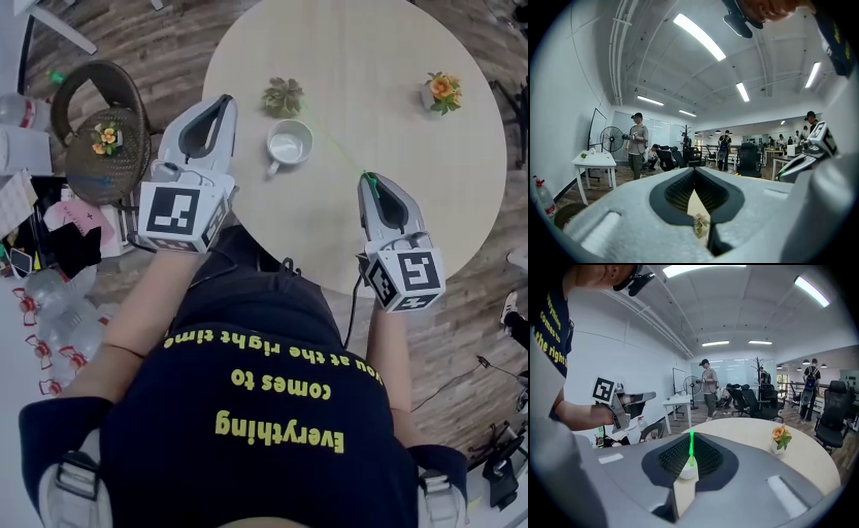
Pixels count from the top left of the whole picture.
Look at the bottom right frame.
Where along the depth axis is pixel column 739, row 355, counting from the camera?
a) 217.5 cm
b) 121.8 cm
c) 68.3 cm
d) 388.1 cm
d
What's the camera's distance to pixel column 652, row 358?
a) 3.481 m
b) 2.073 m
b
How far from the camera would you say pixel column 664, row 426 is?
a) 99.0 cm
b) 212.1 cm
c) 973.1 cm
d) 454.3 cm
b
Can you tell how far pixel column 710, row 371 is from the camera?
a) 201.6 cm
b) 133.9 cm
a
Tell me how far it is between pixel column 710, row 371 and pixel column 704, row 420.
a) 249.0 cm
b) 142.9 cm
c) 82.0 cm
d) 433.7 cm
b
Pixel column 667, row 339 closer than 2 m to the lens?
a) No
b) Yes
a
